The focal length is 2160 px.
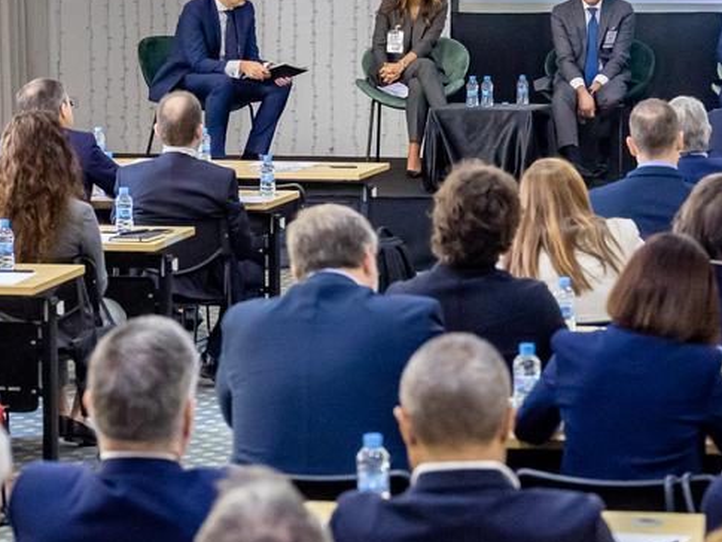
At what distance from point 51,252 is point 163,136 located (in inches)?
59.3

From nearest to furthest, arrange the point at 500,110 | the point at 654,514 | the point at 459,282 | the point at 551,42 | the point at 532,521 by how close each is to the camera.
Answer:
the point at 532,521 < the point at 654,514 < the point at 459,282 < the point at 500,110 < the point at 551,42

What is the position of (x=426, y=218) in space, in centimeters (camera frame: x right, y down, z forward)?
(38, -30, 1245)

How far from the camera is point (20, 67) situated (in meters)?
16.5

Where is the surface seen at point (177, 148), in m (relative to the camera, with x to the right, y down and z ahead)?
(-0.82, -0.55, 9.75)

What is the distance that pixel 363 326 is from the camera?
5.23m

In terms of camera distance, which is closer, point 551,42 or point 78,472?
point 78,472

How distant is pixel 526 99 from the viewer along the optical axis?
1358 cm

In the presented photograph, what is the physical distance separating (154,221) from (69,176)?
1.31m

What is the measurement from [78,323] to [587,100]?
5.08 meters

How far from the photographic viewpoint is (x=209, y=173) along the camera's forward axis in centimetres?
963

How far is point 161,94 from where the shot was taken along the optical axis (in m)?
13.6

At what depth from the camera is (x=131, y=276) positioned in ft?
30.3

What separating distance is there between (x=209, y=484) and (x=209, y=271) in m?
6.04

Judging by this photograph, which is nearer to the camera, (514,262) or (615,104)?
(514,262)

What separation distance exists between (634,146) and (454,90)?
5376mm

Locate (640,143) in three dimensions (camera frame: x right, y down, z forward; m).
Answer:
(1.07, -0.49, 8.28)

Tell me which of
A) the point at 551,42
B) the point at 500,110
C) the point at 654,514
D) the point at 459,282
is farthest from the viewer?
the point at 551,42

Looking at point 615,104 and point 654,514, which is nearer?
point 654,514

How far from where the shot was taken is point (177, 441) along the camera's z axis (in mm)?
3815

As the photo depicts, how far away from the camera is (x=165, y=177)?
9.64m

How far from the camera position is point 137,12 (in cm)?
1690

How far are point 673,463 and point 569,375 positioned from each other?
31cm
